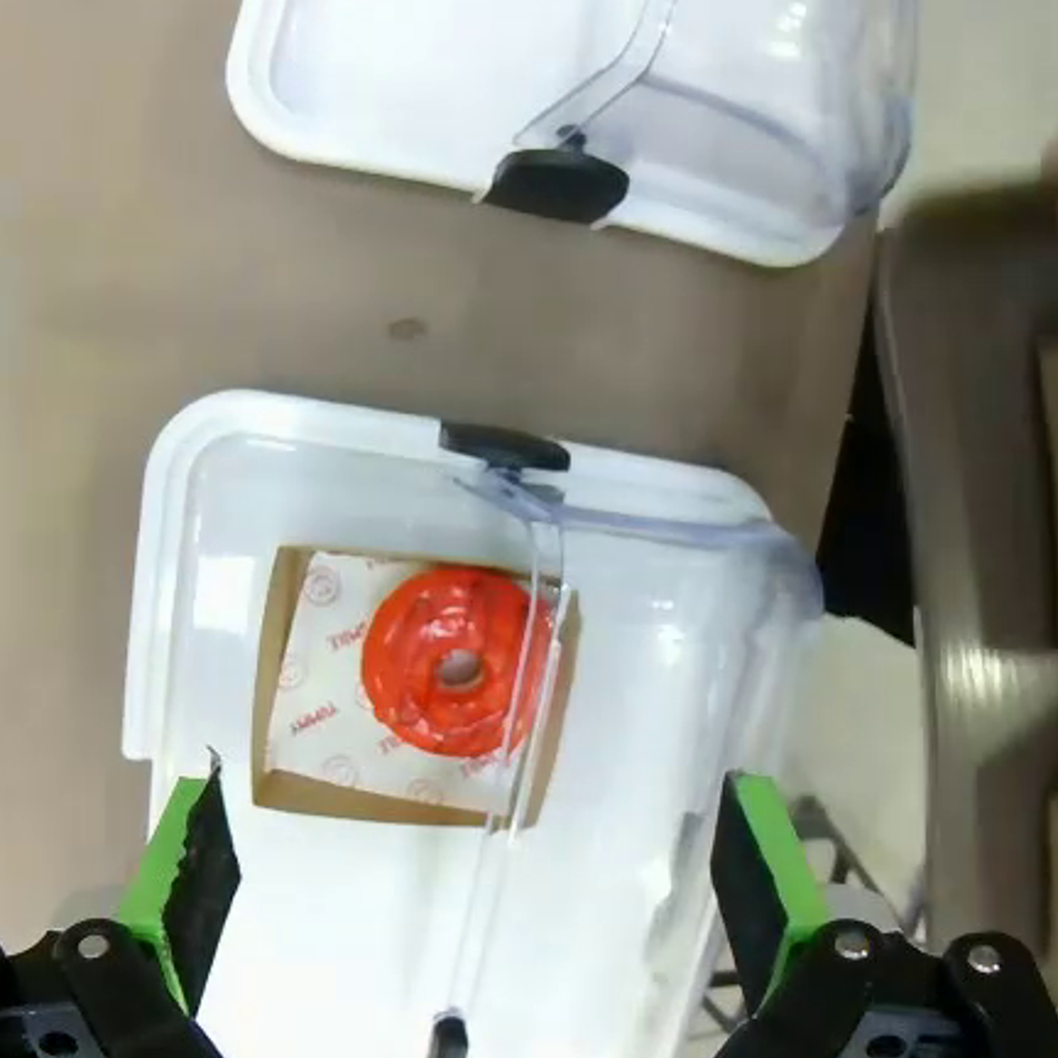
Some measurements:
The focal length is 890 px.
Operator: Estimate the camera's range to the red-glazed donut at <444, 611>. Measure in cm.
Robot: Close to 39.8cm.
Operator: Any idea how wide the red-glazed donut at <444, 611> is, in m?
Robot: Maybe 0.072m.
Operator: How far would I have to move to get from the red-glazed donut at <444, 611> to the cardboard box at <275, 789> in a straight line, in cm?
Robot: It comes to 12.3cm.
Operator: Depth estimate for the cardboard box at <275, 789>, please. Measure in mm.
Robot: 418mm or so.
